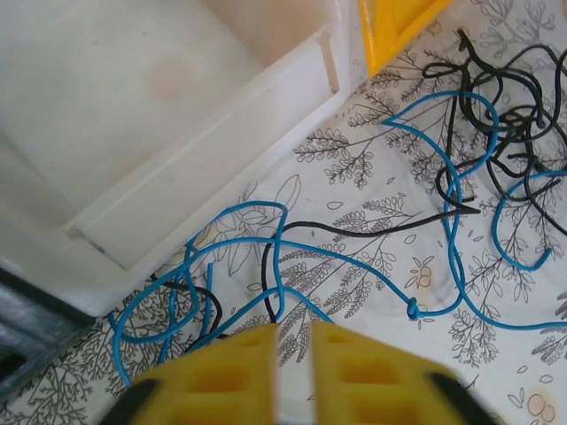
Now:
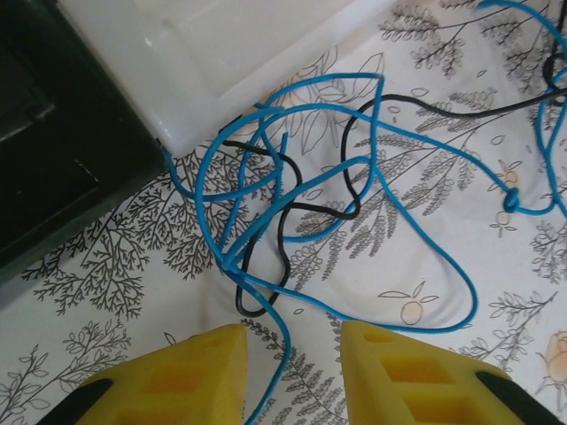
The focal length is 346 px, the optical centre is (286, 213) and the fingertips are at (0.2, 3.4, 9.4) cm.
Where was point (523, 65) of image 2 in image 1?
[428, 168]
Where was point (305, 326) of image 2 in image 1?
out of view
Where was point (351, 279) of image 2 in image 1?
[281, 386]
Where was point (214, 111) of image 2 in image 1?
[127, 281]
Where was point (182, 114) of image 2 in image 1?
[98, 291]
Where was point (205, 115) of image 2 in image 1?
[120, 286]
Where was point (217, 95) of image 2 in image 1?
[128, 268]
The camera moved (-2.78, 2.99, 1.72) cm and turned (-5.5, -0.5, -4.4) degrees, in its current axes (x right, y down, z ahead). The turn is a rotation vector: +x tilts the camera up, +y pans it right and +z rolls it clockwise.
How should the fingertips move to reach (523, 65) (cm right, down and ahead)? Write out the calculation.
Same point in image 1: (428, 168)
Lens distortion: small
Corrected for the turn = (428, 168) rotated by (5.5, 0.5, 4.4) degrees = (438, 145)
Disparity in x = 438 - 523 = -85 px
Pixels from centre = 438 - 286 = 152 px
Depth = (focal length × move right - pixels from centre × move ahead) / disparity = (346 × (-2.78) - 152 × 1.72) / (-85) = (-961.88 - 261.44) / (-85) = -1223.32 / (-85) = 14.4 cm
Right of the camera = (x - centre x) × depth / focal length = (523 - 286) × 14.4 / 346 = 9.9 cm
Down from the camera = (y - centre y) × depth / focal length = (65 - 213) × 14.4 / 346 = -6.2 cm
Offset = (right, down, depth) - fingertips = (9.9, -6.2, 14.4) - (0.2, 3.4, 9.4) = (9.7, -9.6, 5.0) cm
Between the fingers? no
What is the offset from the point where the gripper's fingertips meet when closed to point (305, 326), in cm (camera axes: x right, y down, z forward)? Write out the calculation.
Same point in image 1: out of view, so can't triangulate
Depth by eye ≈ 11.3 cm
Right of the camera = (x - centre x) × depth / focal length = (305 - 286) × 11.3 / 346 = 0.6 cm
Down from the camera = (y - centre y) × depth / focal length = (326 - 213) × 11.3 / 346 = 3.7 cm
Offset = (right, down, depth) - fingertips = (0.6, 3.7, 11.3) - (0.2, 3.4, 9.4) = (0.4, 0.3, 1.9) cm
Between the fingers? no
